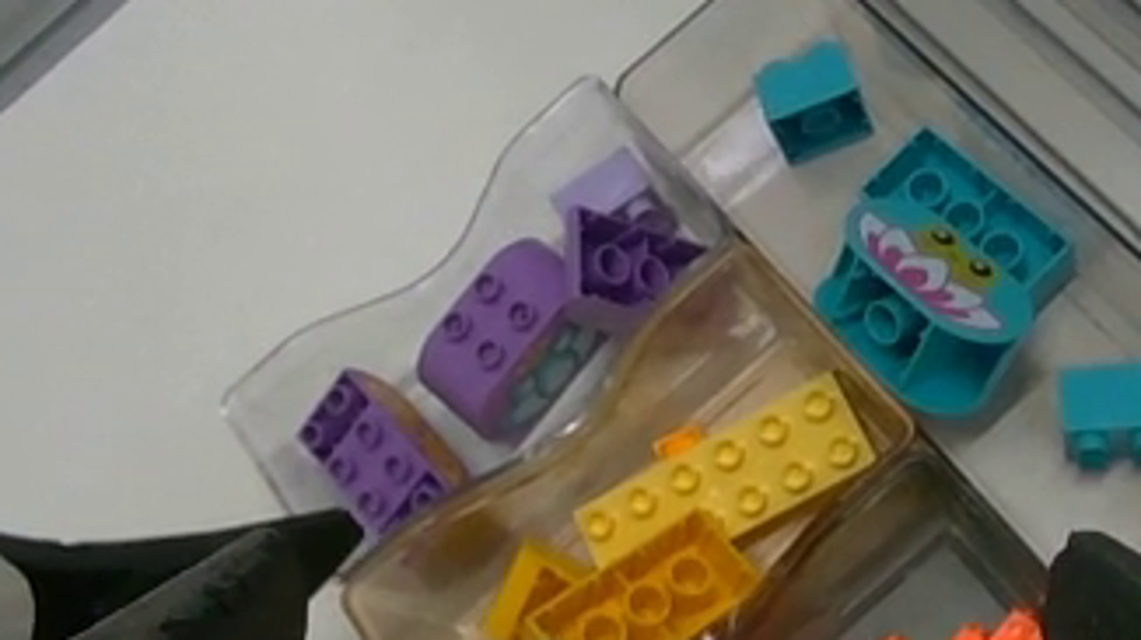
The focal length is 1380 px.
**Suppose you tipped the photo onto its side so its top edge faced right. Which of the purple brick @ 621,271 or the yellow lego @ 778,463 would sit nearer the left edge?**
the yellow lego

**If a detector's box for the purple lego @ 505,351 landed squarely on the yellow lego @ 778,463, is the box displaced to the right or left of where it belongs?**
right

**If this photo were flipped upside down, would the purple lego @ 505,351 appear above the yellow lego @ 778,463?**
no

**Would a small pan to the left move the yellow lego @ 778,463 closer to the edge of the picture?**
yes

